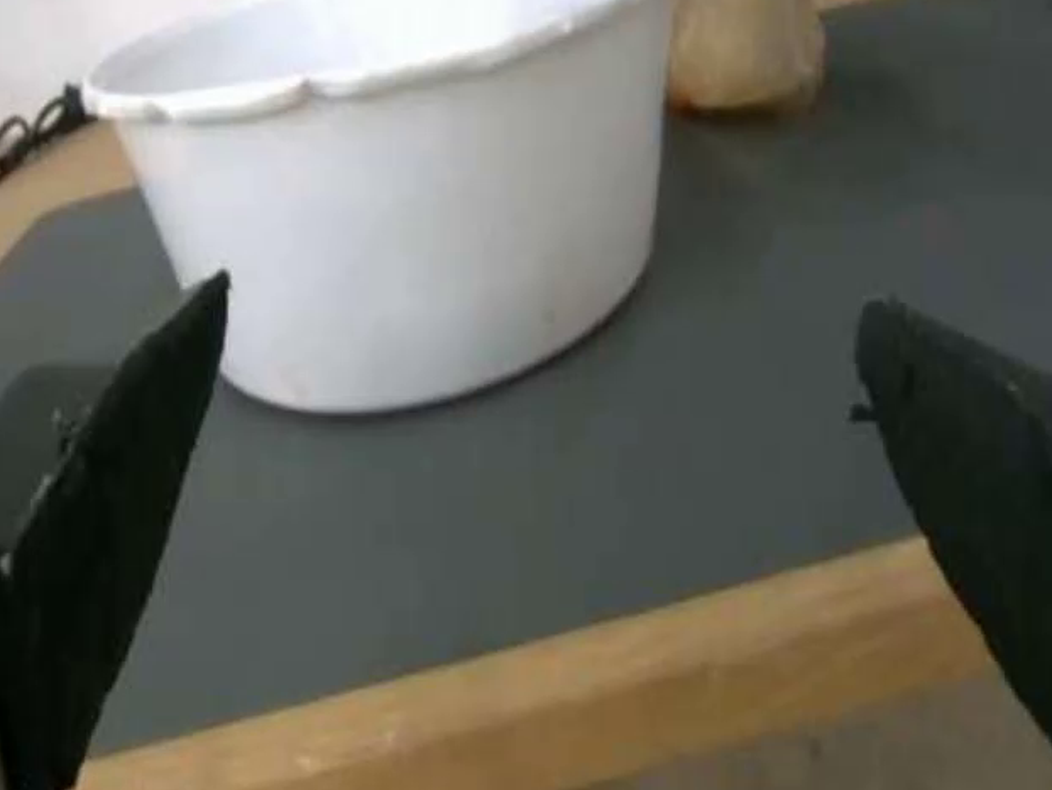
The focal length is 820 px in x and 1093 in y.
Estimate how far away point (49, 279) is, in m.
0.437
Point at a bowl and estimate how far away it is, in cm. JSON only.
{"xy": [408, 192], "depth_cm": 23.2}
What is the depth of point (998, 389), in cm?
9.4
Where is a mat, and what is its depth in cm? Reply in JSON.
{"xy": [849, 259], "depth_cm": 29.3}
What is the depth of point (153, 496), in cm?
10.3
